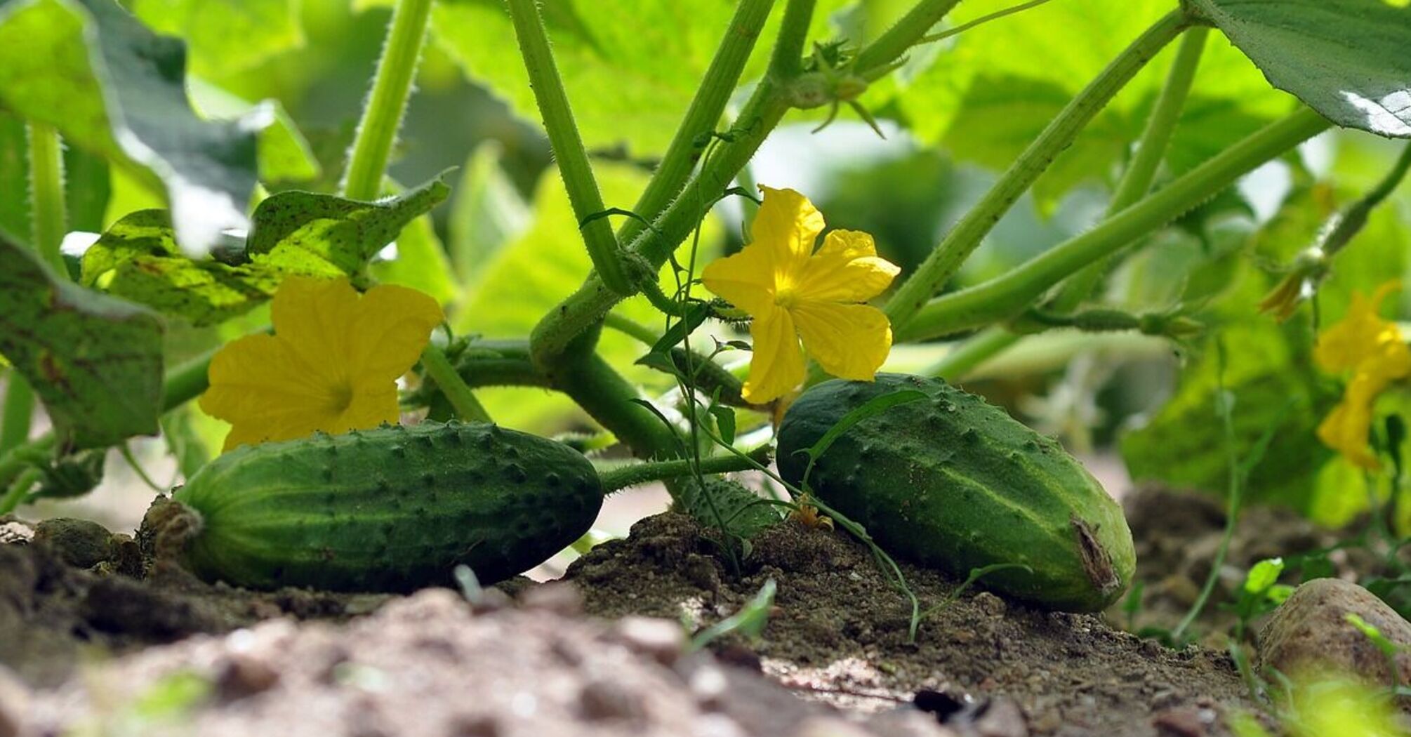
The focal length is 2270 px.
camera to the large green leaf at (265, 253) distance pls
approx. 21.0 in
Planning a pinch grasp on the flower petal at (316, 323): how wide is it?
approx. 0.8 in
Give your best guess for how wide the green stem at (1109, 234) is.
approx. 0.3 in
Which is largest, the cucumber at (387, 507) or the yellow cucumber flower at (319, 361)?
the cucumber
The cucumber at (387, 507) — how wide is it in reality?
approx. 1.4 in
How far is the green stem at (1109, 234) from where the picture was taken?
approx. 23.8 in
